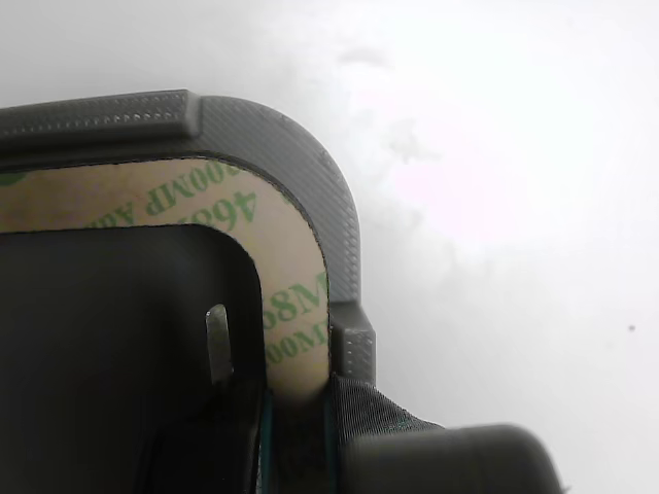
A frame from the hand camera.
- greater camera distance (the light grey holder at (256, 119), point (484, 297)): point (484, 297)
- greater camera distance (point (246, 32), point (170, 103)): point (246, 32)
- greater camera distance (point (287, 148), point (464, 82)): point (464, 82)
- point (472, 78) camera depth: 19.9 centimetres
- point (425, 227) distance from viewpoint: 20.5 centimetres
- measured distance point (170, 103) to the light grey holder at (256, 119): 2.5 centimetres
